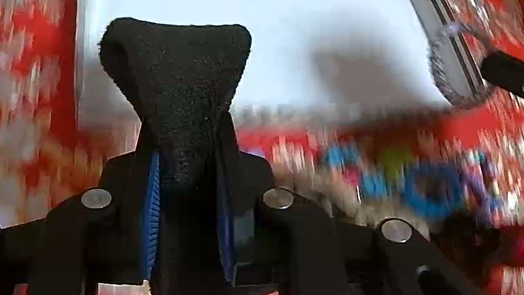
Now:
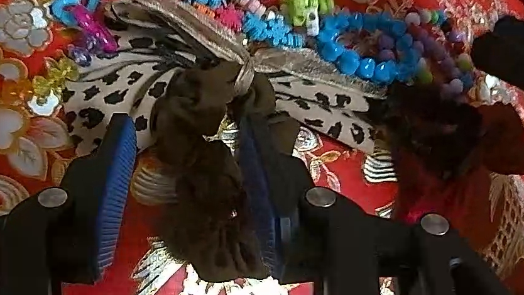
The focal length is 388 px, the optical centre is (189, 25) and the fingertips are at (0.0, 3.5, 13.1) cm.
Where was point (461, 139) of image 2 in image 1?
[485, 247]
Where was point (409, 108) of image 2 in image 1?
[454, 231]
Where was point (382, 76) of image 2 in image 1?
[440, 213]
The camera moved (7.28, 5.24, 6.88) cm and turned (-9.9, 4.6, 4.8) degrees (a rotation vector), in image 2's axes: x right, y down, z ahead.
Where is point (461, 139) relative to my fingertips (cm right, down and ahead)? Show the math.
Match in image 1: (485, 247)
Lens distortion: too large to triangulate
Depth by eye ≈ 15.5 cm
Right of the camera ≈ 13.8 cm
Down from the camera ≈ 5.8 cm
From the fingertips = (right, down, depth) - fingertips = (13.8, 5.8, 15.5) - (0.0, 3.5, 13.1) = (13.8, 2.3, 2.4) cm
Between the fingers? no
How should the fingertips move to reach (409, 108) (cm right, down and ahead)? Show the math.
Match in image 1: (454, 231)
Lens distortion: too large to triangulate
Depth by eye ≈ 17.0 cm
Right of the camera ≈ 11.1 cm
Down from the camera ≈ 4.2 cm
From the fingertips = (right, down, depth) - fingertips = (11.1, 4.2, 17.0) - (0.0, 3.5, 13.1) = (11.1, 0.7, 3.9) cm
Between the fingers? no
